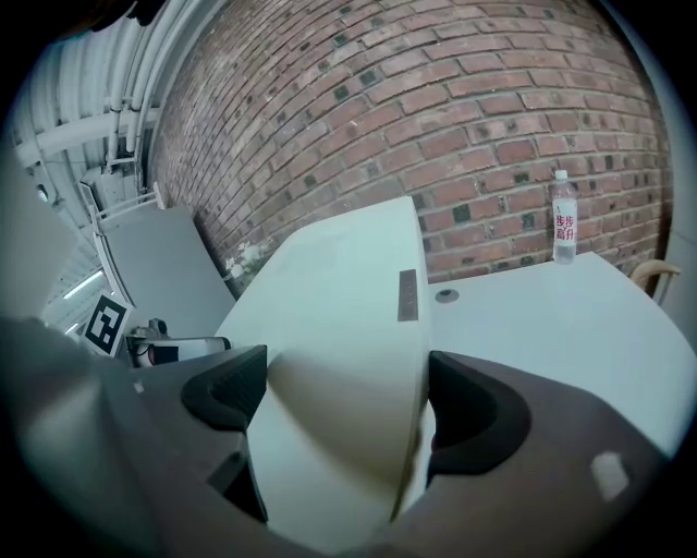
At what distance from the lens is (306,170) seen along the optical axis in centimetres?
43.8

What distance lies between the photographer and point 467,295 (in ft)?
1.123

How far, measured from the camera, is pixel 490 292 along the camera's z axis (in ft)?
1.037

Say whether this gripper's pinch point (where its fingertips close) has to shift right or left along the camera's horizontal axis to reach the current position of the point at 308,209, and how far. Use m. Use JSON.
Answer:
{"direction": "left", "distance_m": 0.118}

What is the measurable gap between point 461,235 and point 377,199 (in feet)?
0.782

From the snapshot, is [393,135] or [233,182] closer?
[393,135]

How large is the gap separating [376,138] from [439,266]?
1.231ft

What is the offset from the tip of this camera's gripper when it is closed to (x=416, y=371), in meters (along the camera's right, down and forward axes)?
(0.038, -0.010, -0.043)

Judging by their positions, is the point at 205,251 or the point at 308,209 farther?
the point at 205,251

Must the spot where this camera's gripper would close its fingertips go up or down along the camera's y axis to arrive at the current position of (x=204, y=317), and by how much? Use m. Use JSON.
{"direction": "down", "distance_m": 0.193}

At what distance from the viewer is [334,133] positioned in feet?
1.178

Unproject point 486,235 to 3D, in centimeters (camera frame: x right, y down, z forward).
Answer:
(35.2, -9.5, 34.0)

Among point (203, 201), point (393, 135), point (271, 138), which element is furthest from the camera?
point (203, 201)

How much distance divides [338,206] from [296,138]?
0.813 ft

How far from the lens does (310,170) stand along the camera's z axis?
1.428ft

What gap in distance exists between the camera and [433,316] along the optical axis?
34.1 cm

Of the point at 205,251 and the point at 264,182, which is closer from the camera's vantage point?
the point at 264,182

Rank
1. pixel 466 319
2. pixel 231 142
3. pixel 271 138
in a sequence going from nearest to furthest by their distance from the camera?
pixel 466 319 → pixel 271 138 → pixel 231 142

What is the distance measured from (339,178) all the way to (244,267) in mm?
446

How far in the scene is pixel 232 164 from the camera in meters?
0.521

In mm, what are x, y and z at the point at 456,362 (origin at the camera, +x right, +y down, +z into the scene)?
(49, 40, 61)

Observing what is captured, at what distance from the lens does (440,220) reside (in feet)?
1.224

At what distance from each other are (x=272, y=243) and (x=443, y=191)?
61.9 cm

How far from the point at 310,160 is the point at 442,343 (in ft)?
1.848

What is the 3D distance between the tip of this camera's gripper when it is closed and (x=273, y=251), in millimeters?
641

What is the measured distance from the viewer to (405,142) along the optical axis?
0.316 meters

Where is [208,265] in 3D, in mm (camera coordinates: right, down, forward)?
(-814, -47, 793)
